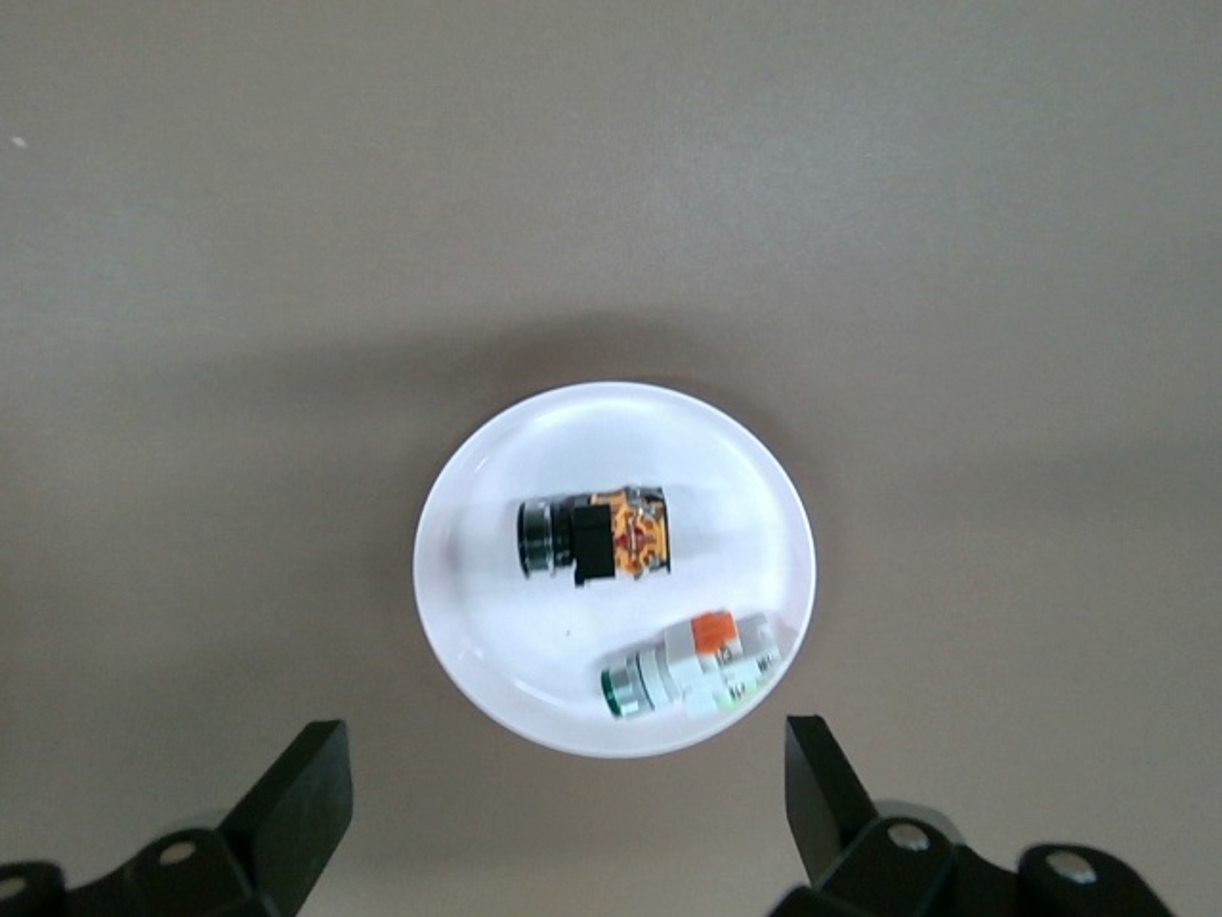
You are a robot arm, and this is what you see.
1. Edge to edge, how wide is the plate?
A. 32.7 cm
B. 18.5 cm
B
